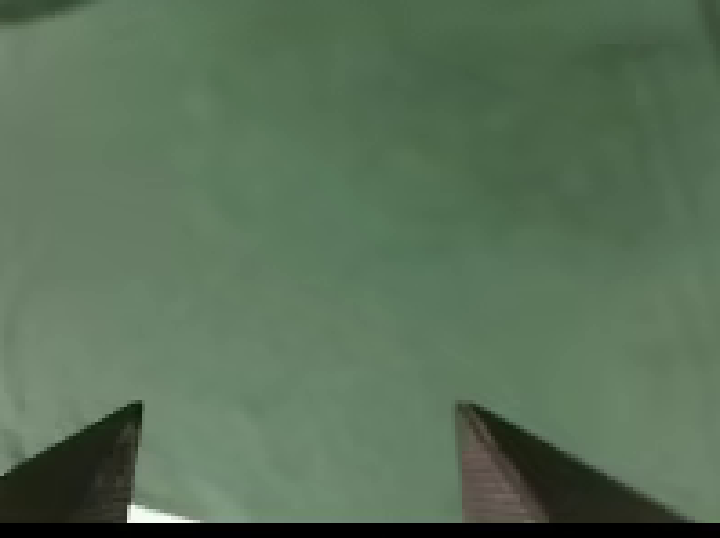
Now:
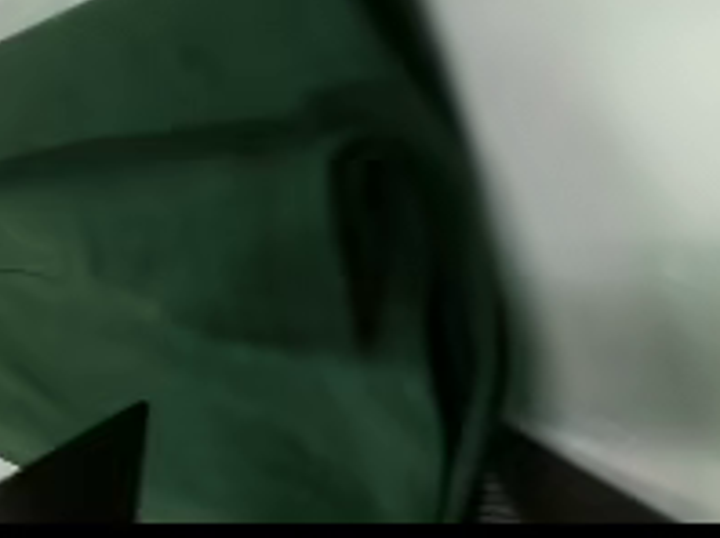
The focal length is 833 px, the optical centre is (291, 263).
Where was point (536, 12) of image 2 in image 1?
out of view
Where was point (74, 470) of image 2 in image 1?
on the gripper
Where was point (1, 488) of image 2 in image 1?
on the gripper
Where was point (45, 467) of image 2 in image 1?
on the gripper
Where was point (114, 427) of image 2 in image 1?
on the gripper
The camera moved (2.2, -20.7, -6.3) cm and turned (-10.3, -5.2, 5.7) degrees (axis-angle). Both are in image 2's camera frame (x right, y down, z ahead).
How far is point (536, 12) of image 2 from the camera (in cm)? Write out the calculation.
Match in image 1: out of view, so can't triangulate
Depth ~ 12.4 cm
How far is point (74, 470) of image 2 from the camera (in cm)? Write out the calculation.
Match in image 1: it moves with the camera, so can't triangulate
Depth ~ 15.2 cm
